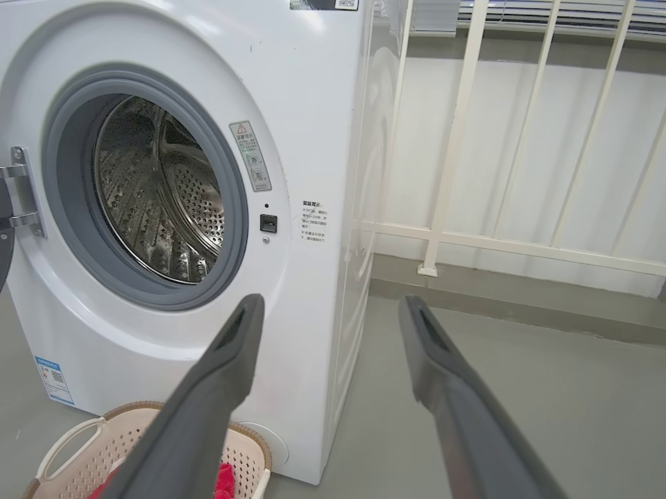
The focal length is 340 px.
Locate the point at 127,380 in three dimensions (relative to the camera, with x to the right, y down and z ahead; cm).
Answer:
(-34.7, 22.1, 55.2)

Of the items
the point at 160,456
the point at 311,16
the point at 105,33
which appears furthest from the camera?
the point at 105,33

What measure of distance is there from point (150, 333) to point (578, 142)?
4.130 feet

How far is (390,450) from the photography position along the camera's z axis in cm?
63.6

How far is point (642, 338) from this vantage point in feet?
3.410

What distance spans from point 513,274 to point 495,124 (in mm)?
550

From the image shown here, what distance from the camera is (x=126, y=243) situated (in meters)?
0.572

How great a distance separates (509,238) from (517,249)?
0.086m

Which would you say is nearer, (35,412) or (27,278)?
(27,278)

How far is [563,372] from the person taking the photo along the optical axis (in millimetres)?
893

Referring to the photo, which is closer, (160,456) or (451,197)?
(160,456)

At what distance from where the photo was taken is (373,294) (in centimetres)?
115.8

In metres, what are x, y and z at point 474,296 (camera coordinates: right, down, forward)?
(0.453, 0.151, 1.119)

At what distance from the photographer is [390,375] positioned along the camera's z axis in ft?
2.692

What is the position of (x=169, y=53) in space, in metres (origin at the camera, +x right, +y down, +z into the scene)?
(-0.179, -0.215, 0.357)

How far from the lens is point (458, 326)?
3.460 feet

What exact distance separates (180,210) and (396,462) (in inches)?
26.98

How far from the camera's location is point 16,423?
61.0 cm

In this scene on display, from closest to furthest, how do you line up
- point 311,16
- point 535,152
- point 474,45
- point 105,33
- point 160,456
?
point 160,456
point 311,16
point 105,33
point 474,45
point 535,152

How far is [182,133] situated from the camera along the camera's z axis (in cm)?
70.8

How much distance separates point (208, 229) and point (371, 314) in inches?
21.33

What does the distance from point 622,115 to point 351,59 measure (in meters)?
1.114

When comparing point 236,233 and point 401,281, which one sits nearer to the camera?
point 236,233
